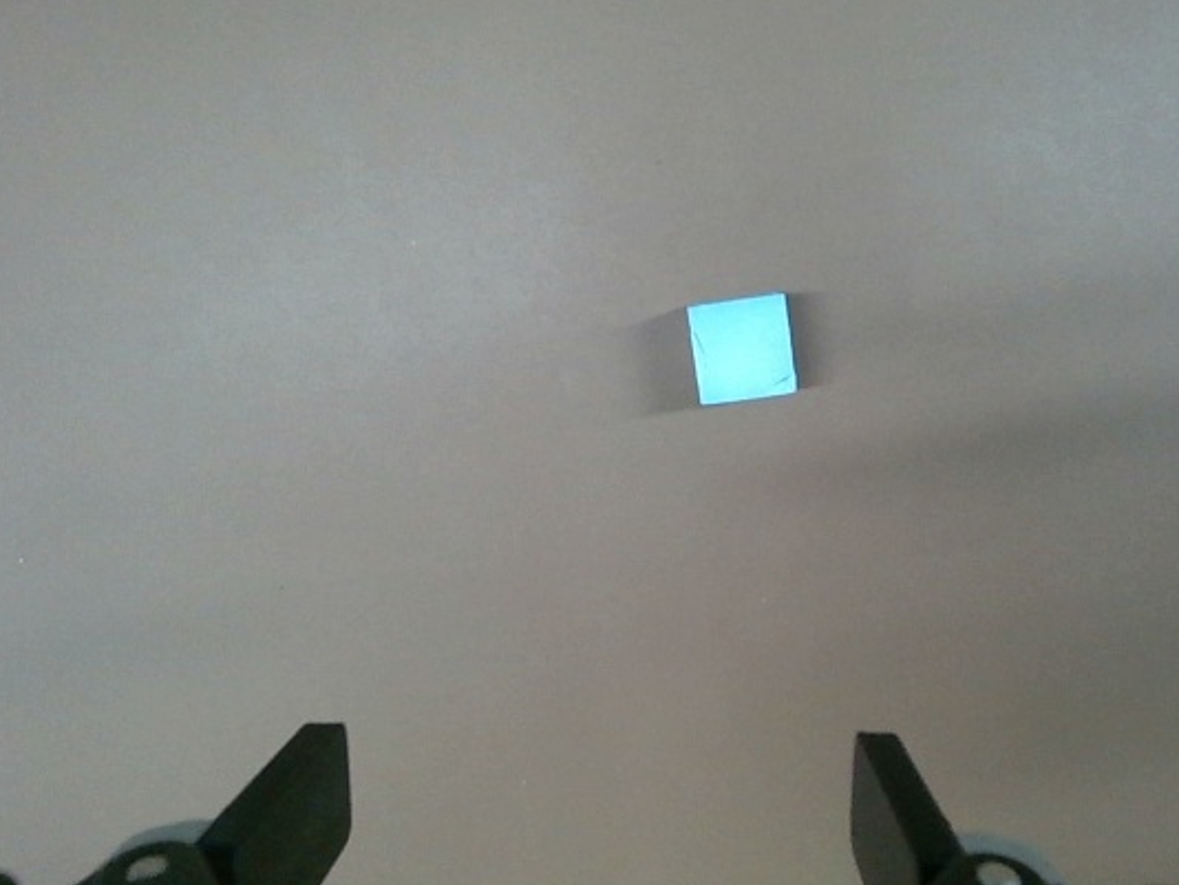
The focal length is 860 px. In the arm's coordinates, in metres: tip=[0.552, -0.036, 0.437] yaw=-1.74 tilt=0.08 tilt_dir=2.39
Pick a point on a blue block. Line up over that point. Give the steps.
Blue block: pixel (745, 360)
Where the gripper would land: (668, 450)
Error right in the image ≈ 0.052 m
Error up in the image ≈ 0.062 m
Image right, in the arm's axes = (cos(yaw), sin(yaw)) = (cos(-1.74), sin(-1.74)) = (-0.168, -0.986)
Image up, in the arm's axes = (-sin(yaw), cos(yaw)) = (0.986, -0.168)
Move = error right × image right + error up × image up = 0.052 × (-0.168, -0.986) + 0.062 × (0.986, -0.168) = (0.052, -0.062) m
Target = tip + move = (0.552, -0.036) + (0.052, -0.062) = (0.604, -0.098) m
Length of the move = √(0.052² + (-0.062)²) = 0.081 m
Lined up before the move (within 0.02 m)? 0.081 ≥ 0.02, so no
